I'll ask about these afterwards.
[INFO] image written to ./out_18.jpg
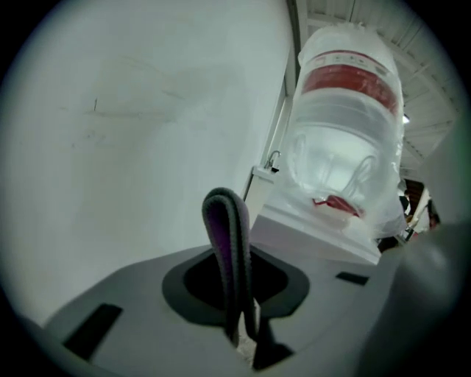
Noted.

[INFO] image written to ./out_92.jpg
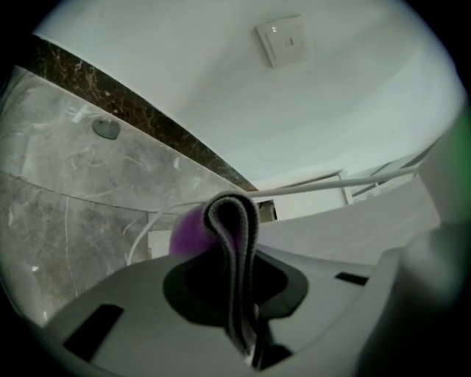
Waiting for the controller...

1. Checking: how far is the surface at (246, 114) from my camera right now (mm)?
240 millimeters
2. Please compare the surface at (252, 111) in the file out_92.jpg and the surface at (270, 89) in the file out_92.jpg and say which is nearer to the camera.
the surface at (270, 89) in the file out_92.jpg
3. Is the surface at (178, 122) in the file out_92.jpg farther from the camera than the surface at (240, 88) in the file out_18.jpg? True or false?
false
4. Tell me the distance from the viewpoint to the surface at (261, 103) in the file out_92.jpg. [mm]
213 millimeters
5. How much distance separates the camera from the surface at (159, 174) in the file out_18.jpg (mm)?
246 millimeters
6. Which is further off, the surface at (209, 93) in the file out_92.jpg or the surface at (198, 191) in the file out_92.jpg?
the surface at (198, 191) in the file out_92.jpg
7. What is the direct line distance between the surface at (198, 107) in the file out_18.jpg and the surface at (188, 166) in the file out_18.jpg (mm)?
177 millimeters
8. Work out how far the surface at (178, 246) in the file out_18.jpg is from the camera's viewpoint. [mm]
403 millimeters
